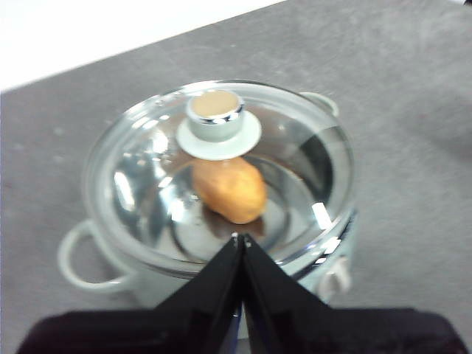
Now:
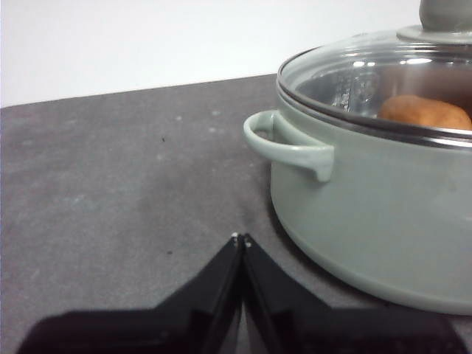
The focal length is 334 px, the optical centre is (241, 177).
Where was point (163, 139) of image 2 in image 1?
[10, 186]
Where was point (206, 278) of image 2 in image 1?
on the gripper
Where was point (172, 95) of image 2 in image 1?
[10, 111]
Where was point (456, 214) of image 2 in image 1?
hidden
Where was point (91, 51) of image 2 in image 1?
out of view
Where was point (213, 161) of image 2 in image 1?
[67, 208]
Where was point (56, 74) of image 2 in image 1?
out of view
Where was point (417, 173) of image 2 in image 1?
hidden
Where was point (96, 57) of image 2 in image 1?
out of view
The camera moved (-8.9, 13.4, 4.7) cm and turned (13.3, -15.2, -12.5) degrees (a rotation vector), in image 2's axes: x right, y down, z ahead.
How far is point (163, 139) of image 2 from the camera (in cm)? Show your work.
Same point in image 1: (10, 186)
Lens distortion: small
Without the rotation = (10, 186) rotated by (-13.3, 15.2, 12.5) degrees = (115, 223)
Parallax in y = 223 - 139 = 84 px
Pixels from centre = 223 - 177 = 46 px
Depth = (focal length * move down - pixels from centre * move ahead) / parallax = (334 * 13.4 - 46 * 4.7) / 84 = (4475.6 - 216.2) / 84 = 4259.4 / 84 = 50.7 cm
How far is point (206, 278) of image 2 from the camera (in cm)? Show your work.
Same point in image 1: it moves with the camera, so can't triangulate
Depth: about 9.4 cm
